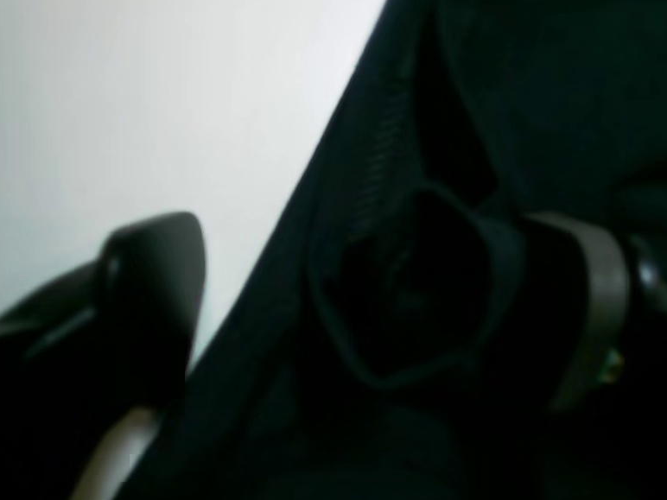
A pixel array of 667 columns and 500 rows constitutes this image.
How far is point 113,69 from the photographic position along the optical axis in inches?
5.47

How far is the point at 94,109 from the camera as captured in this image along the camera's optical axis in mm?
138

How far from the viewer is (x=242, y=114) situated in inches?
5.41

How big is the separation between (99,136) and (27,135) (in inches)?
0.79

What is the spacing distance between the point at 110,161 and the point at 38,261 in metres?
0.034

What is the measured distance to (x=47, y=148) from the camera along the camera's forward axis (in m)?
0.138

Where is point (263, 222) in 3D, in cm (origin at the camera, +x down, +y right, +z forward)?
(-0.8, -2.0, 13.5)

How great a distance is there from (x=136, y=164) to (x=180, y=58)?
3.3 centimetres

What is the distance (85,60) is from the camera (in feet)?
0.456

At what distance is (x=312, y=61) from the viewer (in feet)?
0.448

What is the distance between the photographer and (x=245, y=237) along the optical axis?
0.444 feet

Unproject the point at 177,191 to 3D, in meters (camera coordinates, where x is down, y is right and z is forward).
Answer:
(-0.016, -0.044, 0.136)

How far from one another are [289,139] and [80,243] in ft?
0.213

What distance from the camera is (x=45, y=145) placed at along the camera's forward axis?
0.452 feet

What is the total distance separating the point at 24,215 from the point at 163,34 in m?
0.064

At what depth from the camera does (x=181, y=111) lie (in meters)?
0.138

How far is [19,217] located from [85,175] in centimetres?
2.1

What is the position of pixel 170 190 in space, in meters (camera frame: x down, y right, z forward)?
(-0.017, -0.046, 0.136)
